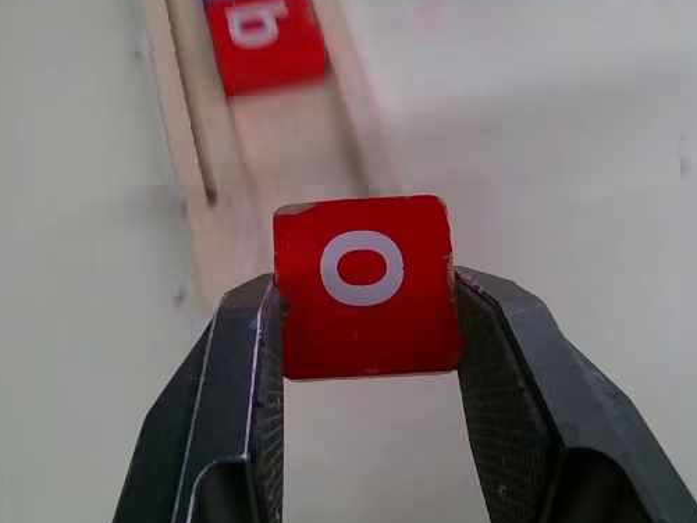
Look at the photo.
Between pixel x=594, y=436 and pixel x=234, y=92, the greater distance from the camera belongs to pixel x=234, y=92.
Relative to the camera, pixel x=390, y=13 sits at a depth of 17 centimeters.
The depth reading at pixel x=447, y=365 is 9 centimeters.
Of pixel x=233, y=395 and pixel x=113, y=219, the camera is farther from pixel x=113, y=219.
